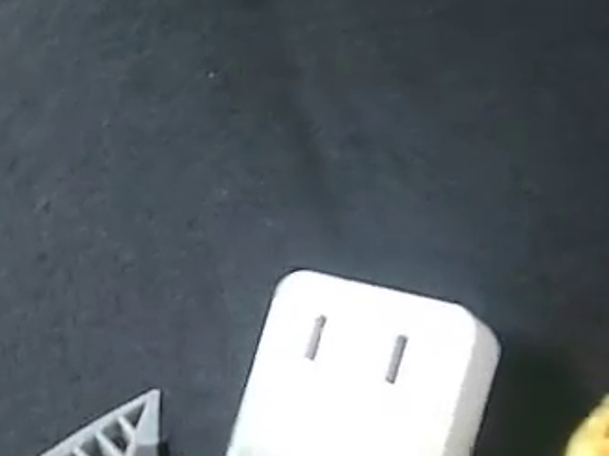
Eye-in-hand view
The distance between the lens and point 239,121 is 6.6 in.
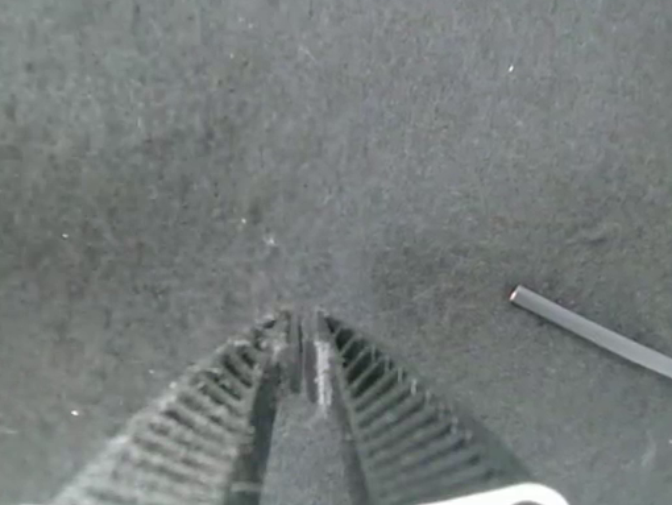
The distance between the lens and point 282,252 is 5.9 in.
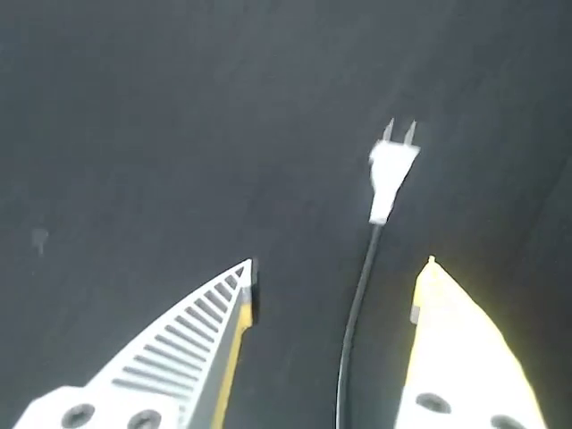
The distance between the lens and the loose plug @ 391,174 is 9.3 in.
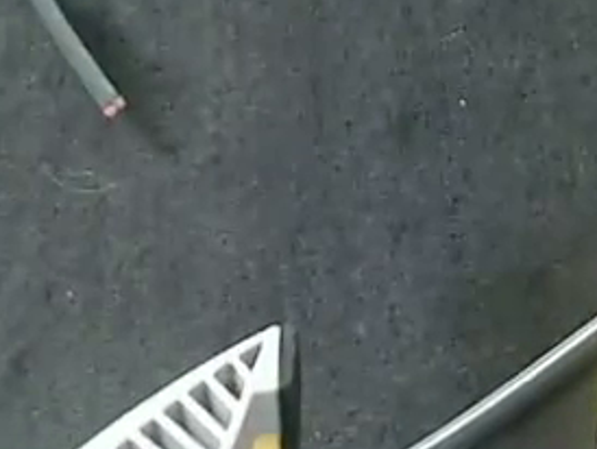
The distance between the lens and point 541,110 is 6.3 in.
